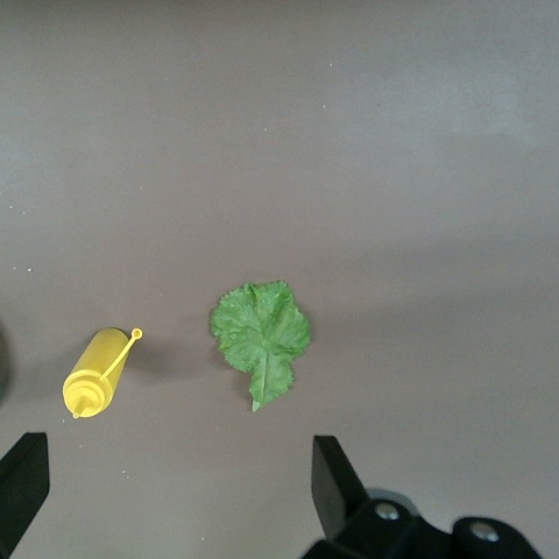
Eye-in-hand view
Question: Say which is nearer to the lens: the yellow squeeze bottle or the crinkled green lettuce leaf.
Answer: The yellow squeeze bottle.

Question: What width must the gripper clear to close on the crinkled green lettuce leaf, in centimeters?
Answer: 11.3 cm.

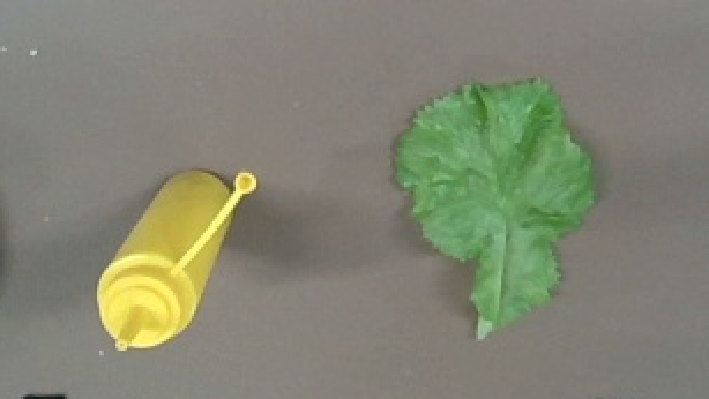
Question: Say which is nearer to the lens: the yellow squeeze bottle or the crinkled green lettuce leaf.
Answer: The yellow squeeze bottle.

